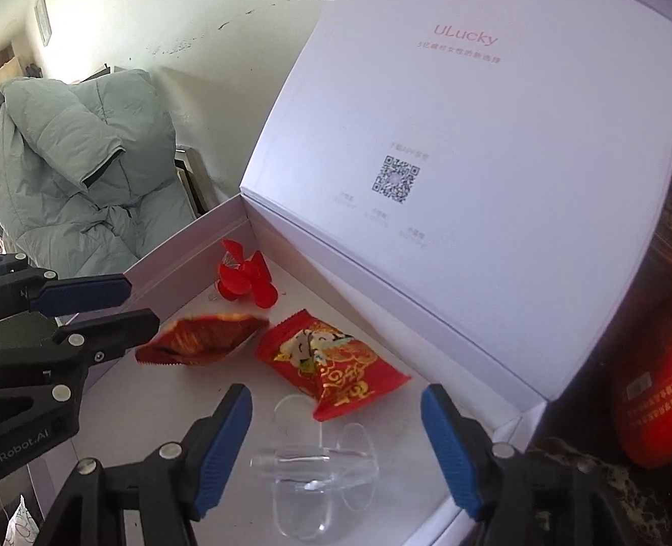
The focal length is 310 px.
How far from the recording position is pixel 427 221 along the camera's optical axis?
0.428 ft

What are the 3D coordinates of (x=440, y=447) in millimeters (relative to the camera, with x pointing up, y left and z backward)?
(-56, -34, -85)

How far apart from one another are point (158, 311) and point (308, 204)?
13.3cm

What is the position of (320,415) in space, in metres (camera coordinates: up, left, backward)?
(-0.069, 0.008, -0.140)

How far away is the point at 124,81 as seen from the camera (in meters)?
0.492

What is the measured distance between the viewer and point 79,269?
45.5cm

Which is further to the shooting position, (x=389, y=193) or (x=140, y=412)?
(x=140, y=412)

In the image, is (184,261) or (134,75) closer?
(184,261)

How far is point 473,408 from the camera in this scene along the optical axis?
0.142 m

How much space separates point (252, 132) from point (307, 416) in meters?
0.502

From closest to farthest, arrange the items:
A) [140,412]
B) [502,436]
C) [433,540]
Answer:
[433,540]
[502,436]
[140,412]

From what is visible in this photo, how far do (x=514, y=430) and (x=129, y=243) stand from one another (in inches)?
28.83

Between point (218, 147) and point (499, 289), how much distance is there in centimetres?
64.3

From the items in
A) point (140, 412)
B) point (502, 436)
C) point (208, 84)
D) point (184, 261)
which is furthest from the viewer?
point (208, 84)

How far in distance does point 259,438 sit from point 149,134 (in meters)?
0.660

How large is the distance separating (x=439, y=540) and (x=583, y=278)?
0.376 feet

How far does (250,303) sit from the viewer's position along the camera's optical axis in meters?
0.210

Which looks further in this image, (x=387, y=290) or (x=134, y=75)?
(x=134, y=75)

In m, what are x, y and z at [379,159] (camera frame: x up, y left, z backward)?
(0.055, -0.021, -0.143)

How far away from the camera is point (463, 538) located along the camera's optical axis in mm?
70

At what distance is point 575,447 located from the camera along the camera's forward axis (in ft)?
0.410

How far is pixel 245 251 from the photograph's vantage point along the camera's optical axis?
0.232 meters

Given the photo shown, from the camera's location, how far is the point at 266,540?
0.111m
